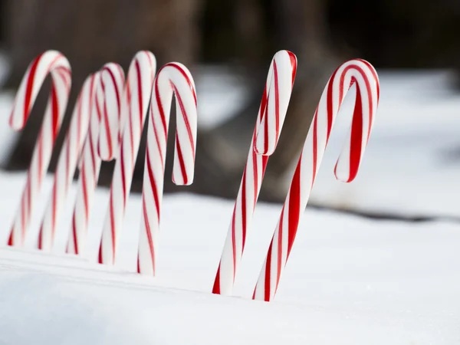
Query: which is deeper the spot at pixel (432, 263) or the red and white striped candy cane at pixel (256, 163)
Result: spot at pixel (432, 263)
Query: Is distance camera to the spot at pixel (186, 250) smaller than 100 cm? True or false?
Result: True.
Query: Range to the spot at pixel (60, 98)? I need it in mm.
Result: 762
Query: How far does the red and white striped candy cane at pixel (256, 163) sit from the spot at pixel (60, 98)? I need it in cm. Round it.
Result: 18
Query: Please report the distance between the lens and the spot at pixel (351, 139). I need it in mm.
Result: 601
